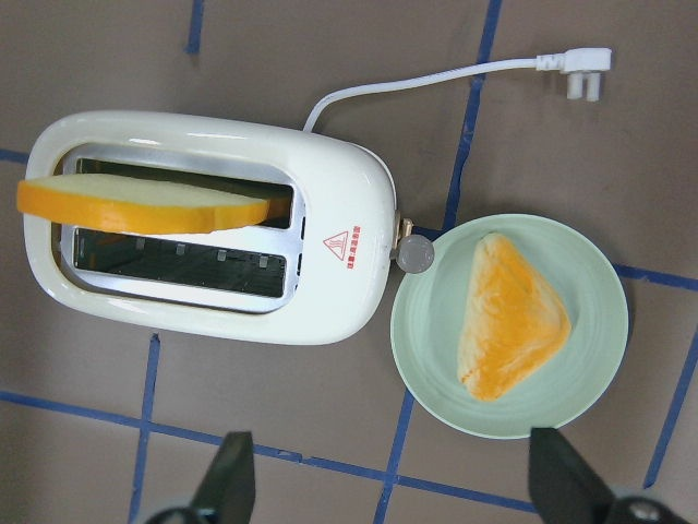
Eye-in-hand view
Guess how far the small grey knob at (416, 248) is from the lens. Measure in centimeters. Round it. 30 centimeters
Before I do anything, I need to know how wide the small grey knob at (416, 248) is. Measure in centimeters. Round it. 2 centimeters
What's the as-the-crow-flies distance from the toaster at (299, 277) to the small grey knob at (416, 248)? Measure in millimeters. 72 millimeters
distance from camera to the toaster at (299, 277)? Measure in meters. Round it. 0.29 meters
